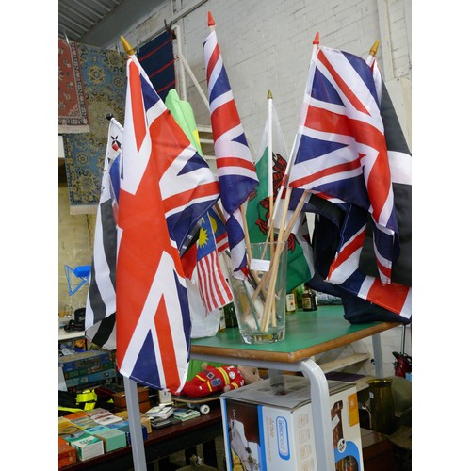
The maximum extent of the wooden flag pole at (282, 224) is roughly 0.55 m.
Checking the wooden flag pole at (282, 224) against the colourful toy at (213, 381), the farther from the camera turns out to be the colourful toy.
